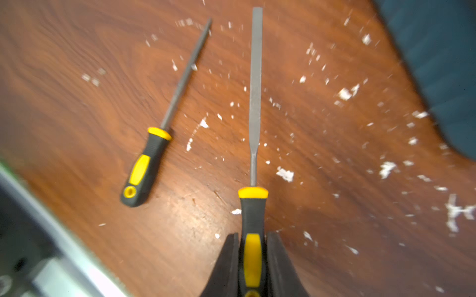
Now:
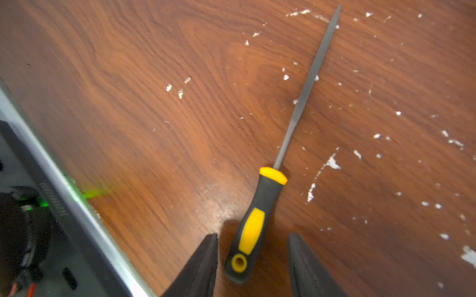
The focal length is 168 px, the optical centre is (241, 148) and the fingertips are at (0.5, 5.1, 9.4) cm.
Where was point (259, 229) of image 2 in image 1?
[145, 168]
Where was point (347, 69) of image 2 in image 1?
[215, 61]
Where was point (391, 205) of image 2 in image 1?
[238, 147]
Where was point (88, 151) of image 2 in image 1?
[14, 131]
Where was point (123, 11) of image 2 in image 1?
[46, 17]
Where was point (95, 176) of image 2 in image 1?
[21, 151]
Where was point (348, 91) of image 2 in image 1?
[215, 76]
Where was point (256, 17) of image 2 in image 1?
[155, 25]
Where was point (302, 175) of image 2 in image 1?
[184, 134]
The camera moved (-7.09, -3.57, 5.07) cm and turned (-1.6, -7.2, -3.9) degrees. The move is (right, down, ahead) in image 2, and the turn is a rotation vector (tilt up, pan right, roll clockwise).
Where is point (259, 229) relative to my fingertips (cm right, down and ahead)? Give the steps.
Match in image 1: (145, 168)
Lens distortion: small
With the camera's turn undone = (145, 168) rotated by (1.6, 7.2, 3.9) degrees = (171, 157)
Disparity in x = 171 - 259 = -88 px
Pixels from centre = 171 - 241 = -70 px
Depth = (focal length * move right - pixels from centre * move ahead) / disparity = (168 * (-7.09) - (-70) * 5.07) / (-88) = (-1191.12 - (-354.9)) / (-88) = -836.22 / (-88) = 9.5 cm
Right of the camera ≈ 1.0 cm
Down from the camera ≈ 4.3 cm
Offset = (right, down, depth) - fingertips = (1.0, 4.3, 9.5) - (0.5, 5.1, 9.4) = (0.5, -0.8, 0.1) cm
Between the fingers? yes
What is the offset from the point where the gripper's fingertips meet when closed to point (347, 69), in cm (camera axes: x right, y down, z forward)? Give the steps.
Match in image 1: (215, 61)
Lens distortion: small
With the camera's turn undone = (215, 61) rotated by (1.6, 7.2, 3.9) degrees = (242, 55)
Disparity in x = 242 - 347 = -105 px
Pixels from centre = 242 - 241 = 1 px
Depth = (focal length * move right - pixels from centre * move ahead) / disparity = (168 * (-7.09) - 1 * 5.07) / (-105) = (-1191.12 - 5.07) / (-105) = -1196.19 / (-105) = 11.4 cm
Right of the camera ≈ 7.2 cm
Down from the camera ≈ -5.0 cm
Offset = (right, down, depth) - fingertips = (7.2, -5.0, 11.4) - (0.5, 5.1, 9.4) = (6.7, -10.1, 2.0) cm
Between the fingers? no
